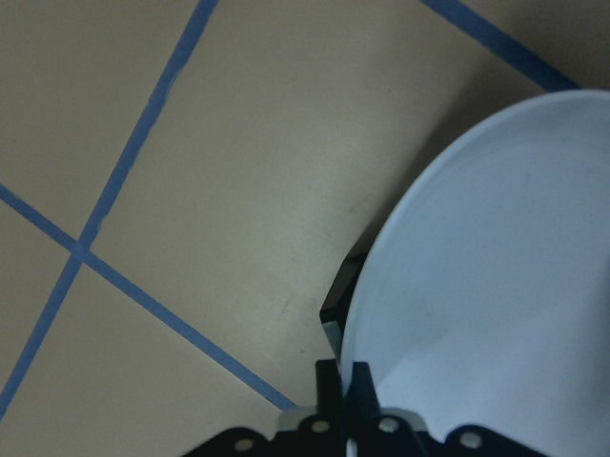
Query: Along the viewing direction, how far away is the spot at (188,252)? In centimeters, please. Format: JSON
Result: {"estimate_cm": 26.8}
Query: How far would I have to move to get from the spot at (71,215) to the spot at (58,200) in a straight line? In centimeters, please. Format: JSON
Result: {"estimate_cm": 1.3}
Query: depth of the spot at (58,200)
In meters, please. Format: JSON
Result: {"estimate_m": 0.279}
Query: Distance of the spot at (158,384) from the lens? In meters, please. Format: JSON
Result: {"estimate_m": 0.293}
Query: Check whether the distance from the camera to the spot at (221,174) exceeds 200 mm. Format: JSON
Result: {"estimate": true}
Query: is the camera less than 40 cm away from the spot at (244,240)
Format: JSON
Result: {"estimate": true}
